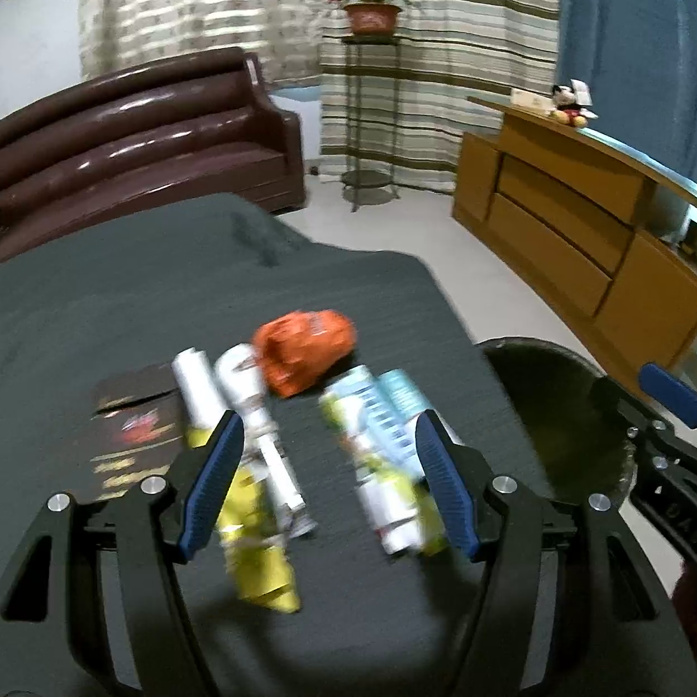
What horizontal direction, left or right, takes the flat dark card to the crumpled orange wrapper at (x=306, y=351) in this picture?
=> right
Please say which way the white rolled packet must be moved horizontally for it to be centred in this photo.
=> right
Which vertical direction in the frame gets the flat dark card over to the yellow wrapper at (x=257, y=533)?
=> down
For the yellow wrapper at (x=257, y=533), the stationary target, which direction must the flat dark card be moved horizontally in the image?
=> right
